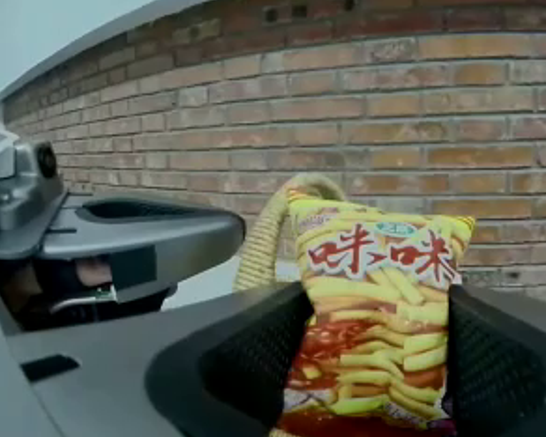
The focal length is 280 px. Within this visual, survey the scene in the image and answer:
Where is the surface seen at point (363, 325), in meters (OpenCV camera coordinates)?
(0.025, 0.033, 0.081)

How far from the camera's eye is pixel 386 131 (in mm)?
541

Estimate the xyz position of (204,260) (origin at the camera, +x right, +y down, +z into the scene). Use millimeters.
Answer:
(-36, 22, 161)

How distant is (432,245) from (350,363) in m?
0.045

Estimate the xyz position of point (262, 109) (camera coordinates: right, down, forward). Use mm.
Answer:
(-35, -260, 670)

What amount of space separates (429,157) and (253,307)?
1.826ft

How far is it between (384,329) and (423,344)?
1.2 cm

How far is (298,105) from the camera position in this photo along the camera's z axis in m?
0.621

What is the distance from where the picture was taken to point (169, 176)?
908 mm

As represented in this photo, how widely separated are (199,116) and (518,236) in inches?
33.98

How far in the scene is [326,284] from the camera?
90mm

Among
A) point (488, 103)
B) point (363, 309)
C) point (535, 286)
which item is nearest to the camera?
point (363, 309)

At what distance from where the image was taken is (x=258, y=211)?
77.5cm

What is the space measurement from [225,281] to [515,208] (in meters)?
0.705

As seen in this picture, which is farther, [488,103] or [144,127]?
[144,127]

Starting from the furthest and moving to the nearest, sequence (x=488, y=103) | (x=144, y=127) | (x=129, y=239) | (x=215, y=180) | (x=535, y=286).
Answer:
(x=144, y=127) > (x=215, y=180) > (x=535, y=286) > (x=488, y=103) > (x=129, y=239)

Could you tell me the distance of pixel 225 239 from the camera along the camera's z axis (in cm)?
16.6

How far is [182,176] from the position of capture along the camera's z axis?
878mm

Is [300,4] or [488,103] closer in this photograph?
[488,103]

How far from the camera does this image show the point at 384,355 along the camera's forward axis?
7.8 cm

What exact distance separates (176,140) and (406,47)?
682 mm

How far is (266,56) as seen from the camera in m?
0.619

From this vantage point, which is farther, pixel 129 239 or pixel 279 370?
pixel 129 239
